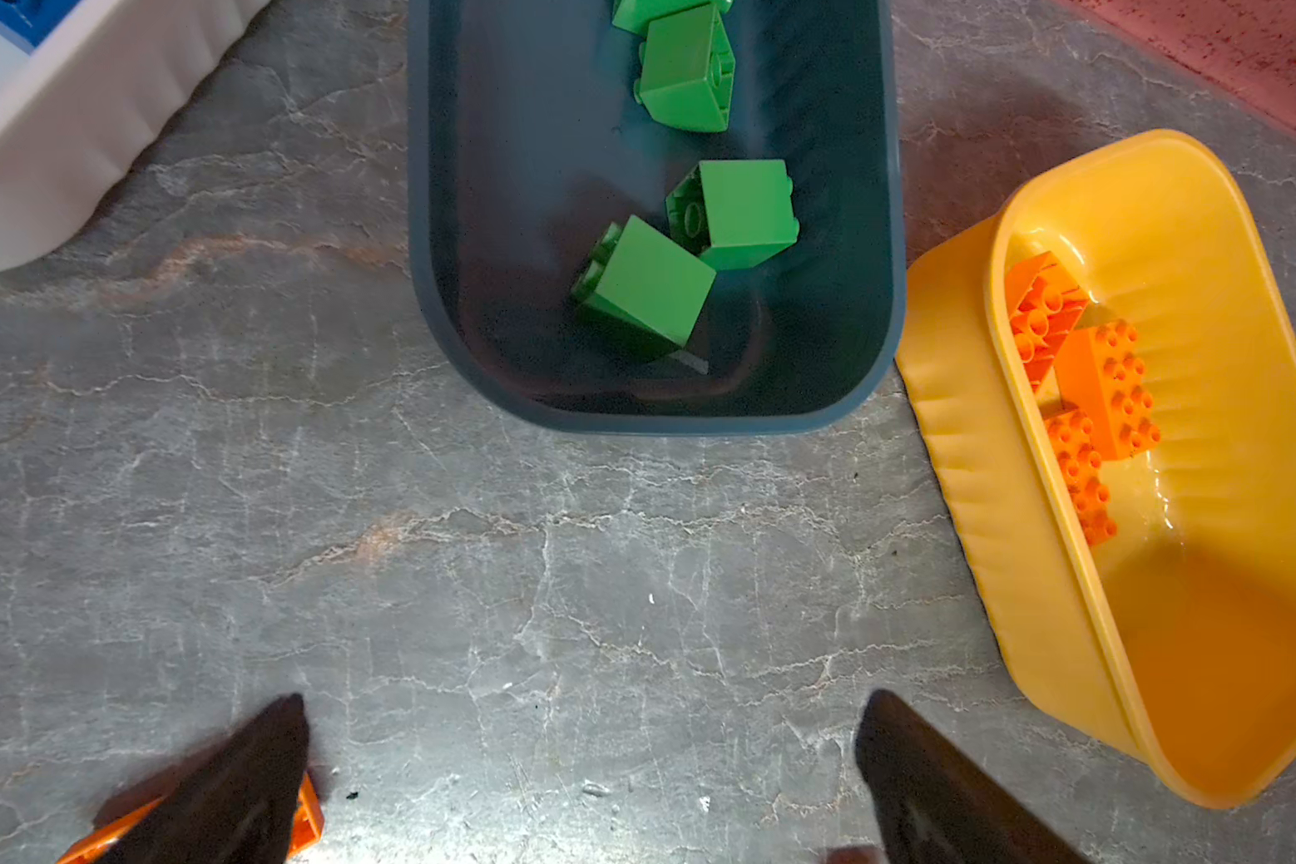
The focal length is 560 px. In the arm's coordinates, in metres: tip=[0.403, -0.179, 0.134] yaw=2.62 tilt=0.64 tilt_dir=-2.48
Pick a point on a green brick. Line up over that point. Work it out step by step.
Green brick: pixel (730, 207)
Where the gripper would land: (488, 592)
Error right in the image ≈ 0.085 m
Error up in the image ≈ 0.135 m
Image right, in the arm's axes = (cos(yaw), sin(yaw)) = (cos(2.62), sin(2.62)) = (-0.867, 0.498)
Image up, in the arm's axes = (-sin(yaw), cos(yaw)) = (-0.498, -0.867)
Move = error right × image right + error up × image up = 0.085 × (-0.867, 0.498) + 0.135 × (-0.498, -0.867) = (-0.141, -0.075) m
New position = tip + move = (0.403, -0.179) + (-0.141, -0.075) = (0.262, -0.254) m
Distance to move = √((-0.141)² + (-0.075)²) = 0.160 m
Already lined up (within 0.02 m)? 0.160 ≥ 0.02, so no
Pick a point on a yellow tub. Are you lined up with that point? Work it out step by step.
Yellow tub: pixel (1190, 640)
Where the gripper would land: (488, 592)
Error right in the image ≈ 0.355 m
Error up in the image ≈ -0.038 m
Image right, in the arm's axes = (cos(yaw), sin(yaw)) = (cos(2.62), sin(2.62)) = (-0.867, 0.498)
Image up, in the arm's axes = (-sin(yaw), cos(yaw)) = (-0.498, -0.867)
Move = error right × image right + error up × image up = 0.355 × (-0.867, 0.498) + (-0.038) × (-0.498, -0.867) = (-0.289, 0.210) m
New position = tip + move = (0.403, -0.179) + (-0.289, 0.210) = (0.114, 0.031) m
Distance to move = √((-0.289)² + 0.210²) = 0.357 m
Lined up (within 0.02 m)? 0.357 ≥ 0.02, so no
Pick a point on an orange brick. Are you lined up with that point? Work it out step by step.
Orange brick: pixel (1096, 362)
Where the gripper would land: (488, 592)
Error right in the image ≈ 0.295 m
Error up in the image ≈ 0.092 m
Image right, in the arm's axes = (cos(yaw), sin(yaw)) = (cos(2.62), sin(2.62)) = (-0.867, 0.498)
Image up, in the arm's axes = (-sin(yaw), cos(yaw)) = (-0.498, -0.867)
Move = error right × image right + error up × image up = 0.295 × (-0.867, 0.498) + 0.092 × (-0.498, -0.867) = (-0.302, 0.067) m
New position = tip + move = (0.403, -0.179) + (-0.302, 0.067) = (0.101, -0.112) m
Distance to move = √((-0.302)² + 0.067²) = 0.309 m
Lined up (within 0.02 m)? 0.309 ≥ 0.02, so no
